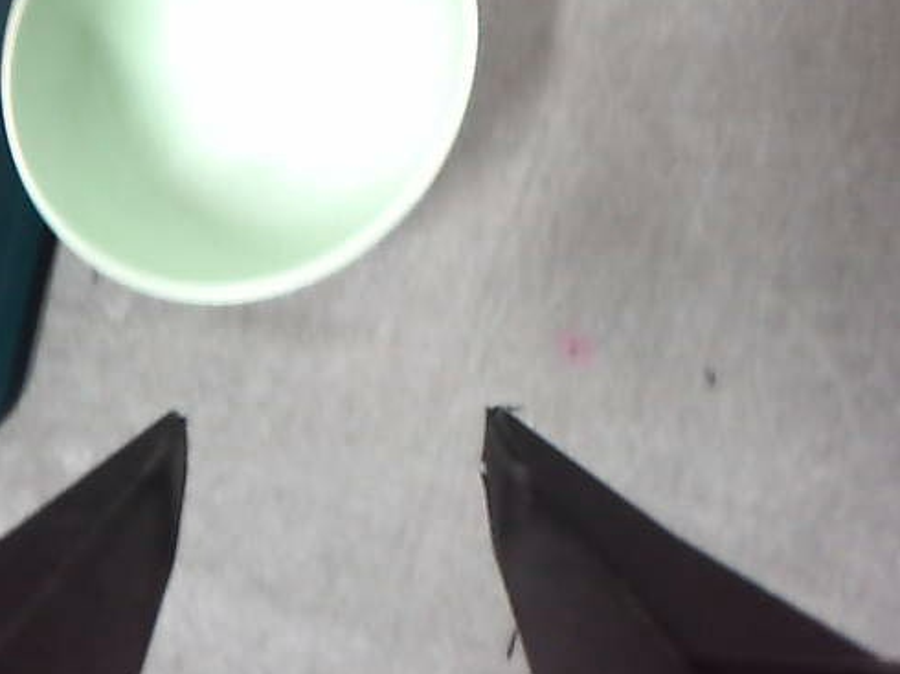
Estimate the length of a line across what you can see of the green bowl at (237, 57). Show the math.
Real size ≈ 13.4 cm
Opposite edges: (2, 56), (476, 56)
Size in pixels = 476 - 2 = 474 px
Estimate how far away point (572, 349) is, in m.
0.246
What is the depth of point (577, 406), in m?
0.243
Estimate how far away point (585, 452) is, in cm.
24.0
